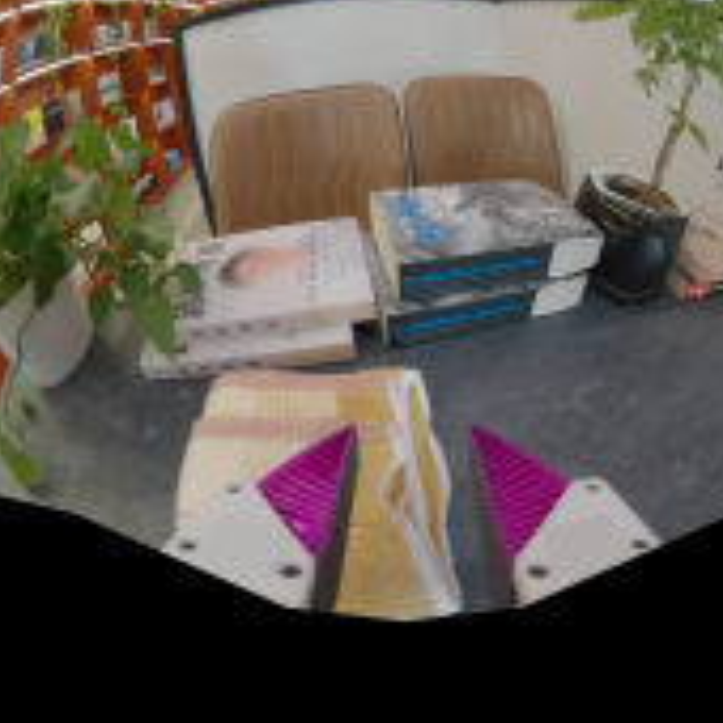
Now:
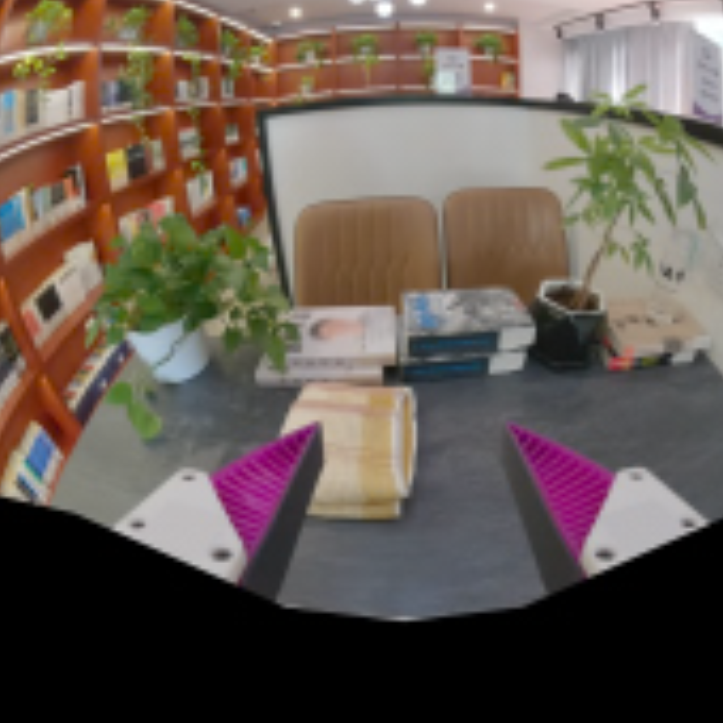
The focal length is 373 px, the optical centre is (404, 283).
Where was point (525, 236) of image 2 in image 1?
[508, 133]
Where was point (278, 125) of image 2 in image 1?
[196, 34]
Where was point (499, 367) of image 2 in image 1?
[548, 306]
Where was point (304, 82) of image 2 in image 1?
hidden
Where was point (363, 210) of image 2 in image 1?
[299, 104]
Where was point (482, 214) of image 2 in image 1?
[455, 106]
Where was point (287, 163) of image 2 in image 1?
[206, 77]
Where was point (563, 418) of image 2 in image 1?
[659, 383]
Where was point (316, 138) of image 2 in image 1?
[241, 43]
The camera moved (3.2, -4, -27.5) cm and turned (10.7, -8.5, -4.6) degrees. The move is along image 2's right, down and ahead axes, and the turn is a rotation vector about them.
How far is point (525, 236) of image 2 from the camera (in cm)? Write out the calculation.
Same point in image 1: (508, 133)
Lens distortion: too large to triangulate
Depth: about 116.4 cm
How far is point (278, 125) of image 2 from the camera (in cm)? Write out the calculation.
Same point in image 1: (196, 34)
Lens distortion: too large to triangulate
Depth: about 142.7 cm
